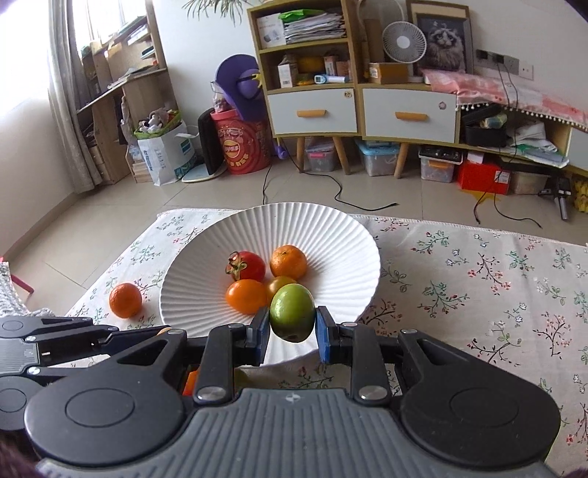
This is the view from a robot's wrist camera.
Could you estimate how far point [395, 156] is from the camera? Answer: 104.0 centimetres
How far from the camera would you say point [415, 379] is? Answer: 6.4 centimetres
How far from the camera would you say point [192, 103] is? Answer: 142.5 centimetres
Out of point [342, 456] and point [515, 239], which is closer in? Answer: point [342, 456]
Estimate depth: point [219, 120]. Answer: 118.9 centimetres
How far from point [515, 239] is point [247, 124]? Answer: 120.9 centimetres
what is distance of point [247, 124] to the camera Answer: 119.9 centimetres
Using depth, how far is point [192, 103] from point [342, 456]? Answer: 178.0 centimetres
